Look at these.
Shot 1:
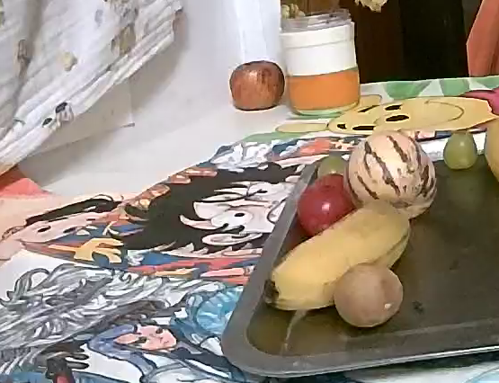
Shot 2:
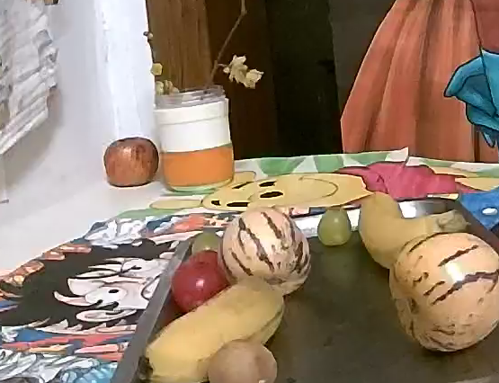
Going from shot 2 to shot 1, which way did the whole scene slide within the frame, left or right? right
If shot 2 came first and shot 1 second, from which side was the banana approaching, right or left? left
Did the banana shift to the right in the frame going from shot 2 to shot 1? yes
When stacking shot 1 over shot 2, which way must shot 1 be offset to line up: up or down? down
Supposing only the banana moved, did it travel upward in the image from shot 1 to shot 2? no
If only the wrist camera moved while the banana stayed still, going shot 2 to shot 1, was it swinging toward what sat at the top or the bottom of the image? the bottom
